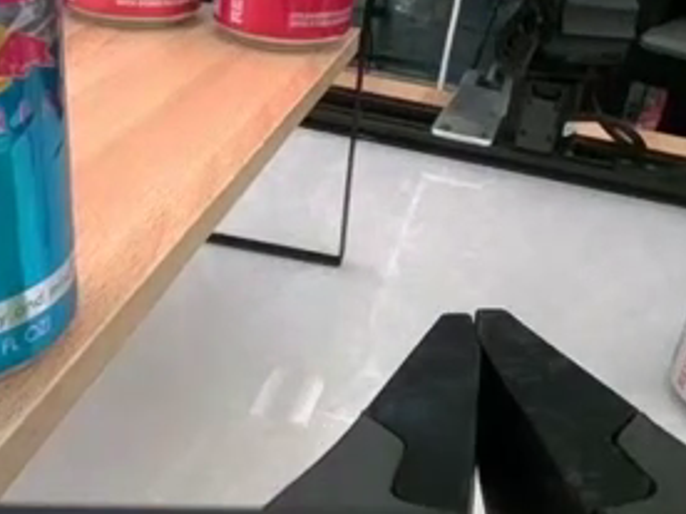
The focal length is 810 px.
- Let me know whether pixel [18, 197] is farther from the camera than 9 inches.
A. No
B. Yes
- A.
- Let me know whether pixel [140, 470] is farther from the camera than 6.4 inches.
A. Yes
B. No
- A.
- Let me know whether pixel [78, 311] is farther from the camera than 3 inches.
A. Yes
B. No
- A.
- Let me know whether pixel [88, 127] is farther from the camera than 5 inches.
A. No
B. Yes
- B.
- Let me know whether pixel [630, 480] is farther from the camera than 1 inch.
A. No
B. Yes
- B.
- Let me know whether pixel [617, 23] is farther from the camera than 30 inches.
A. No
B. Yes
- A.
